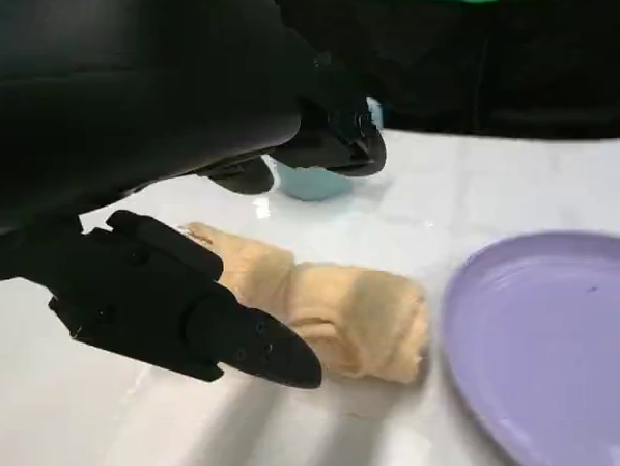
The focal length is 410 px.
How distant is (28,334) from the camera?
11.84 inches

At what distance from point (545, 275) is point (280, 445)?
21.9cm

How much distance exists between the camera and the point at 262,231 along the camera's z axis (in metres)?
0.379

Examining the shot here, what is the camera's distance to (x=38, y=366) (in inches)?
10.88

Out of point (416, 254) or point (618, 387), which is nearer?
point (618, 387)

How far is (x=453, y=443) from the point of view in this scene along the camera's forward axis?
216 millimetres

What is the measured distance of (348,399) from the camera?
24.2 cm

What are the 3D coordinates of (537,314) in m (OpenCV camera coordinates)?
(0.152, 0.055, 0.271)

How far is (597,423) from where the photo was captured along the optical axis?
21.3 cm

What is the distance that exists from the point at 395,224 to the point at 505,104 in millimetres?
418

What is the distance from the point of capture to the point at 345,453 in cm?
21.6

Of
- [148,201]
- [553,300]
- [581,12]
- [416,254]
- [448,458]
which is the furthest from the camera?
[581,12]

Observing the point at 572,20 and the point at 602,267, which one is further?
the point at 572,20

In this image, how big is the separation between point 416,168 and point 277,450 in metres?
0.332

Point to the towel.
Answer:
[338, 313]

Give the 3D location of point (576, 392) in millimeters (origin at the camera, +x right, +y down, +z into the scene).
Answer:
(150, 90, 227)

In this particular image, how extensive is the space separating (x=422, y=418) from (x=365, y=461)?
0.041 metres

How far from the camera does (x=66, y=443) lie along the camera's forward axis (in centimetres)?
23.1
